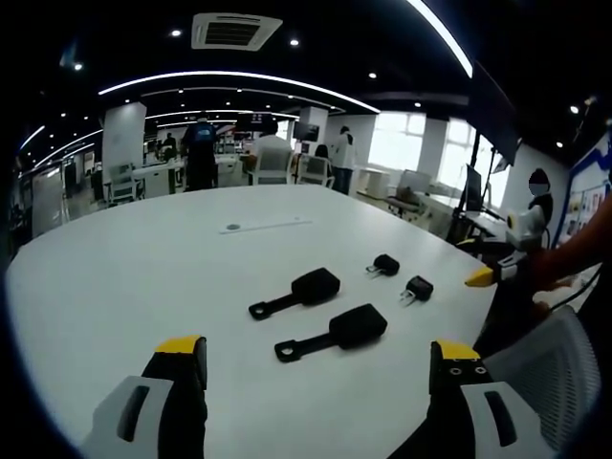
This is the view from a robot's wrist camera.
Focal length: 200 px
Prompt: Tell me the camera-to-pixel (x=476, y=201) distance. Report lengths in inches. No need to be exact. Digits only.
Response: 31

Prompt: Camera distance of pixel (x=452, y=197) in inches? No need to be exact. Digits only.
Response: 139

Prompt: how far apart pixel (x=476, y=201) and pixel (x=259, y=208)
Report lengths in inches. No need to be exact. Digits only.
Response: 42

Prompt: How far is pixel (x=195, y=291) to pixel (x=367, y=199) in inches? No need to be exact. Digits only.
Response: 179

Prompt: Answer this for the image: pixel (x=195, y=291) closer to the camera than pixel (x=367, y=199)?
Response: yes

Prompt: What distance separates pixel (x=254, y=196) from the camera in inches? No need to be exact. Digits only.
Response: 35

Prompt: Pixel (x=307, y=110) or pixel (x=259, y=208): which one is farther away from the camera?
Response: pixel (x=307, y=110)

